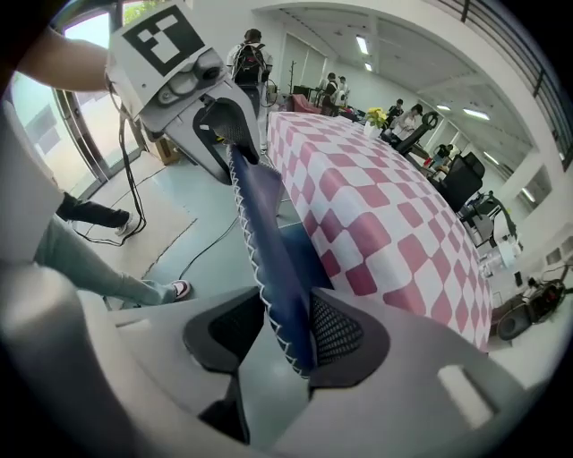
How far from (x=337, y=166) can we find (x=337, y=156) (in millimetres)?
62

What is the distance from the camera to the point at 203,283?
735 millimetres

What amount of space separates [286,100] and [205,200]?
10.714ft

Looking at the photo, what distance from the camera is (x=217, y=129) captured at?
0.16 m

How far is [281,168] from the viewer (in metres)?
0.57

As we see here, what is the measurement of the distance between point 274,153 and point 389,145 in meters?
0.62

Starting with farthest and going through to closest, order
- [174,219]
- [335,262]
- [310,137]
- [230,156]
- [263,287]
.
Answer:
[174,219], [310,137], [335,262], [230,156], [263,287]

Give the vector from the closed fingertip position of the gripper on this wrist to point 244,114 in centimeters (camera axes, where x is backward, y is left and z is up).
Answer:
(-2.8, 4.3, 18.9)

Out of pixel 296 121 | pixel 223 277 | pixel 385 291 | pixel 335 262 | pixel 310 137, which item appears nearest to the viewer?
pixel 385 291

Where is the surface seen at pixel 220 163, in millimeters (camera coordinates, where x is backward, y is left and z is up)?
(-137, 74, 70)

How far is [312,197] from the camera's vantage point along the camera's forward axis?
0.37 metres

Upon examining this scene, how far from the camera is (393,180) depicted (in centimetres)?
33.0

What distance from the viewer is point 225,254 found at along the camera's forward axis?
34.00 inches

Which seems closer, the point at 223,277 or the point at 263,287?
the point at 263,287

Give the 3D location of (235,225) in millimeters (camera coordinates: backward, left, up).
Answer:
(-997, 390, -10)

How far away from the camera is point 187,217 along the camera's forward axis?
968mm

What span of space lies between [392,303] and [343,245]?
0.506 feet

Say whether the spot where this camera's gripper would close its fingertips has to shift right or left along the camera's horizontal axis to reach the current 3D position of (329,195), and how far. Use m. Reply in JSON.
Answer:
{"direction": "right", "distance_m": 0.109}

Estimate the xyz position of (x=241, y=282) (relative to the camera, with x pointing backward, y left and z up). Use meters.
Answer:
(-0.783, 0.279, -0.361)

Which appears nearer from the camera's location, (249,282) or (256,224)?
(256,224)

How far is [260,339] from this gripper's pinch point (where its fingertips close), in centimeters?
84.3

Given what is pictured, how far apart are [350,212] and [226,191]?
1.20 m

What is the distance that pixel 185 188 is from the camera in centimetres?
114.4

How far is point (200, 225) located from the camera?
95.0cm

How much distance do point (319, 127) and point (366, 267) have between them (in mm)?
533

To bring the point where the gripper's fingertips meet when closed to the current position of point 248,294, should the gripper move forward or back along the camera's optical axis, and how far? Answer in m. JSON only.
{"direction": "back", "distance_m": 0.028}

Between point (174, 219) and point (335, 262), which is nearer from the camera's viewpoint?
point (335, 262)
